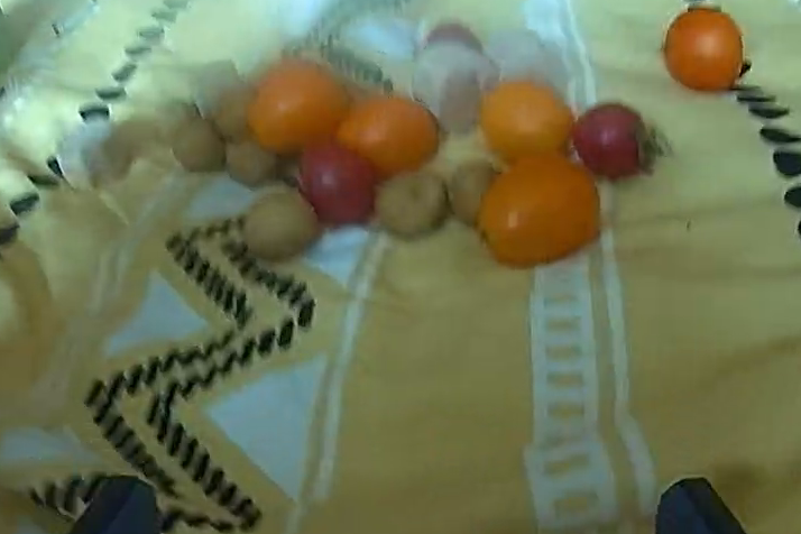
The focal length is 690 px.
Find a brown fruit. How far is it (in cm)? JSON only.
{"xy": [410, 204], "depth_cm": 23.9}
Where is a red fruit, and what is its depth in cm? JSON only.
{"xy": [335, 178], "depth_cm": 24.2}
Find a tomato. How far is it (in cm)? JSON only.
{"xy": [541, 209], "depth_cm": 21.0}
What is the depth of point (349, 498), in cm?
15.6
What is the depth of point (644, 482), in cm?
14.5
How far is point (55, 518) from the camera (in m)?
0.171
